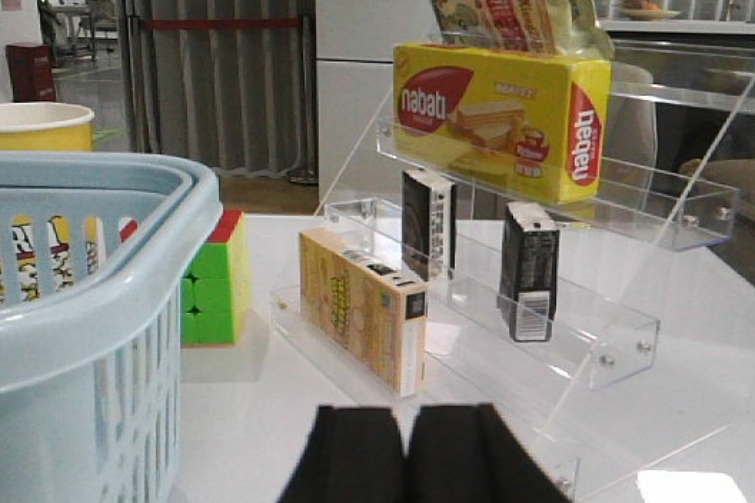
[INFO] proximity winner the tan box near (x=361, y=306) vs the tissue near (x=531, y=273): tissue
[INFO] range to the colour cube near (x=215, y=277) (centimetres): 55.2
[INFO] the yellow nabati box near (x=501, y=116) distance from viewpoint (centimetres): 48.6
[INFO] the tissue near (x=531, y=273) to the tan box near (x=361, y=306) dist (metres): 0.148
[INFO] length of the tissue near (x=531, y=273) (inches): 3.3
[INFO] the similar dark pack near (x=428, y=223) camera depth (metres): 0.500
